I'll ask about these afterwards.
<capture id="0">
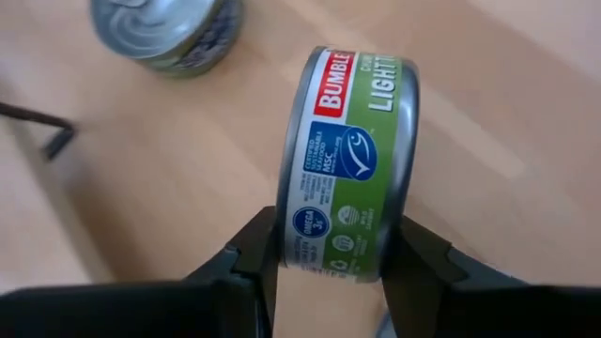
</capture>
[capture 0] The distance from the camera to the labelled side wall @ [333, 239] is 8.8 centimetres.
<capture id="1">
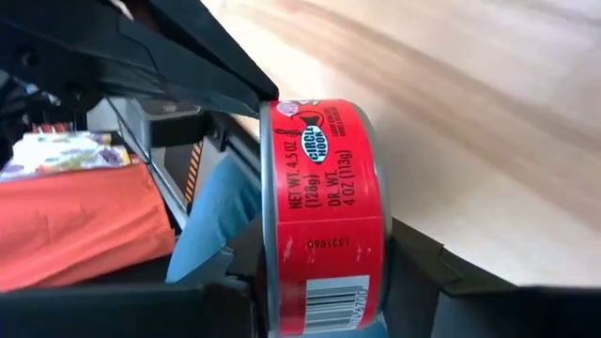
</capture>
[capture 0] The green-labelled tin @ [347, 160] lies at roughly 8.2 centimetres from the camera.
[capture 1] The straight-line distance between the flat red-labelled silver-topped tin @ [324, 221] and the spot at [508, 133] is 8.7 centimetres.
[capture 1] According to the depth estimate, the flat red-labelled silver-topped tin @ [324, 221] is 7.5 centimetres from the camera.
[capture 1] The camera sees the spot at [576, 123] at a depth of 10.1 centimetres.
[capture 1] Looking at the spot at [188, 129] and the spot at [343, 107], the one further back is the spot at [188, 129].
